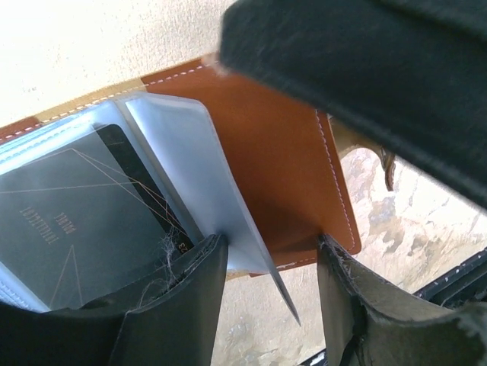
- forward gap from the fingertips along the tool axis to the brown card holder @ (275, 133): 16 mm
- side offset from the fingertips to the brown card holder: right by 3 mm
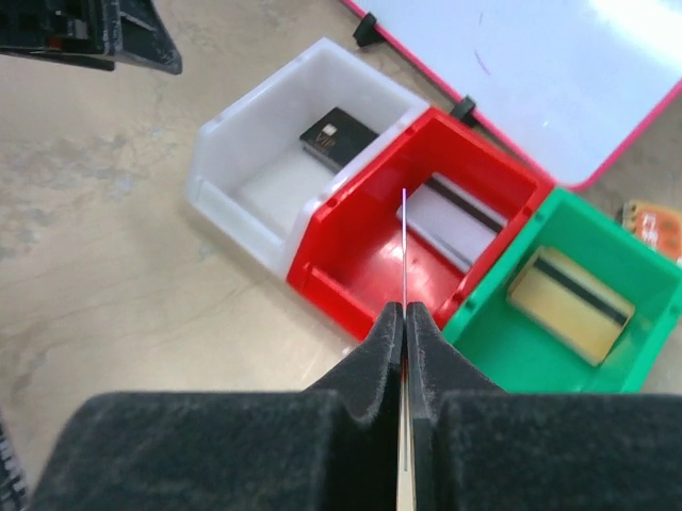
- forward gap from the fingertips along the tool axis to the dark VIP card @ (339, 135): 287 mm
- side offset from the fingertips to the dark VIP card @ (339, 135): left by 65 mm
